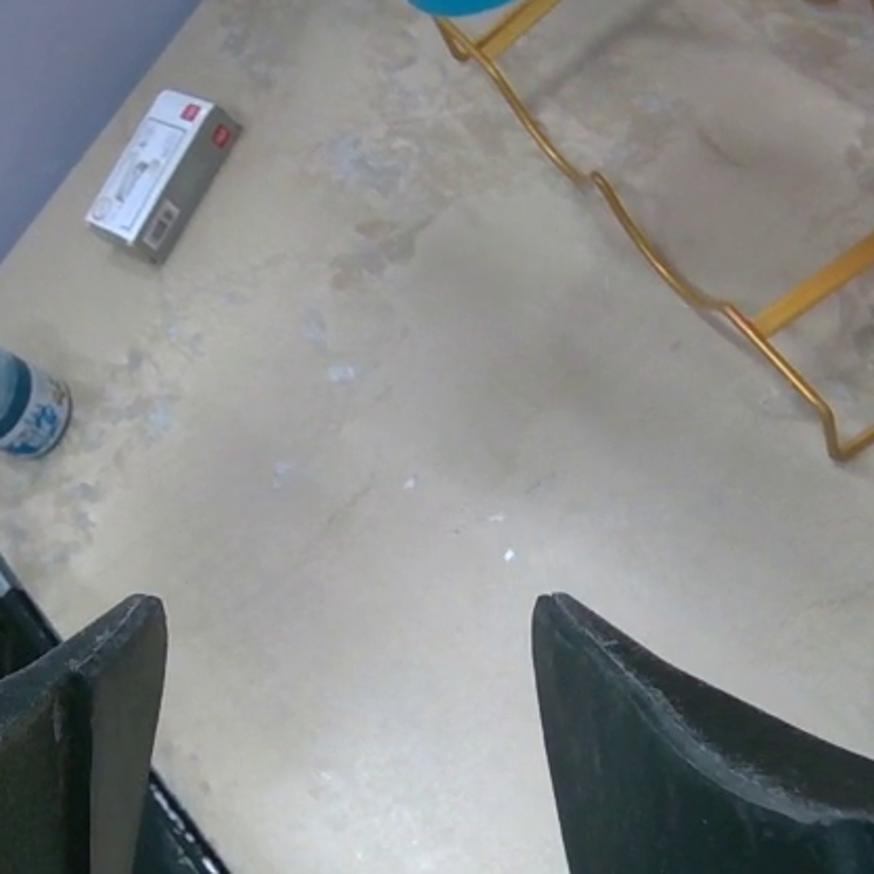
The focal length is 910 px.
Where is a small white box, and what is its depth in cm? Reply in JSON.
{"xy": [182, 136], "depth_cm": 60.9}
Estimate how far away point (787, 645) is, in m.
0.41
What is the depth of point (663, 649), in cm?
42.9
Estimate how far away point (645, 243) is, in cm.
47.9
